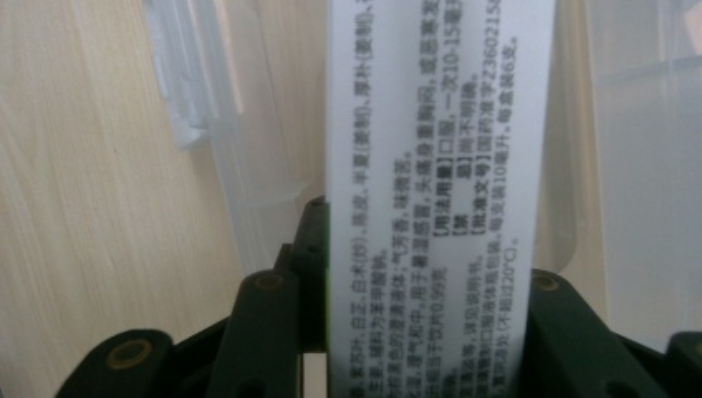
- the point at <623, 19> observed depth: 21.7 cm
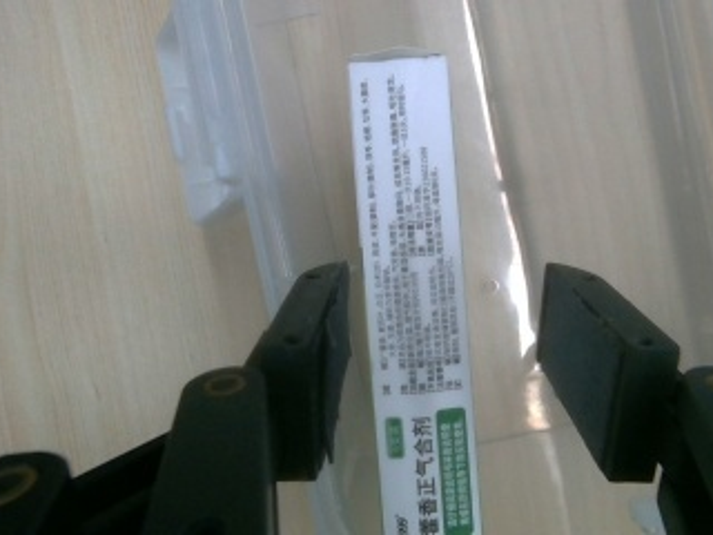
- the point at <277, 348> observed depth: 7.4 cm
